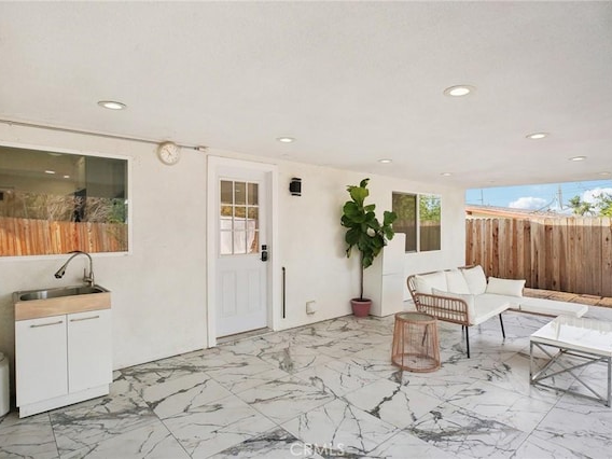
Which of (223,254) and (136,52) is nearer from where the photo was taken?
(136,52)

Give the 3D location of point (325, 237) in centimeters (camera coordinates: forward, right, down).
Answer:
(533, 30, 12)

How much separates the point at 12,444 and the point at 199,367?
150 centimetres

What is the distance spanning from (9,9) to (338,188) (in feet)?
14.5

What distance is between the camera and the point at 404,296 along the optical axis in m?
6.72

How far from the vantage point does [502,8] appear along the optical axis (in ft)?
4.70

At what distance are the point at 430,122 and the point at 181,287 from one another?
3.02 m

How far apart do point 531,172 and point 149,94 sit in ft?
18.4

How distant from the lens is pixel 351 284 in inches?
225

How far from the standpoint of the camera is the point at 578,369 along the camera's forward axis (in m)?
3.45

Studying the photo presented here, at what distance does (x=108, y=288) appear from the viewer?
3398 millimetres

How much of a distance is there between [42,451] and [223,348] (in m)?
1.99

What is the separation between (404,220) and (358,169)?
1775mm

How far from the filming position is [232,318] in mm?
4445

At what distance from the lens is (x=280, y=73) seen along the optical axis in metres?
2.07

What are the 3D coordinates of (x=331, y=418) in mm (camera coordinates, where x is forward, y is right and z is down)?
(2600, 186, 1398)

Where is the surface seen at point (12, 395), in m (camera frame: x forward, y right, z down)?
(2.86, -2.39, 1.35)

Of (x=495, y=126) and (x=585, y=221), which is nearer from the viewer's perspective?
(x=495, y=126)

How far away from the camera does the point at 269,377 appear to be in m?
3.30

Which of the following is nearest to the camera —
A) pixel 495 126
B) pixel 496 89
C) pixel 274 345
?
pixel 496 89

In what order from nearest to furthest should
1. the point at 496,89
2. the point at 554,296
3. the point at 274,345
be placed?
the point at 496,89, the point at 274,345, the point at 554,296

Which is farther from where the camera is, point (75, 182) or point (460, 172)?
point (460, 172)

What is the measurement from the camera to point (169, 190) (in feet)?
12.4
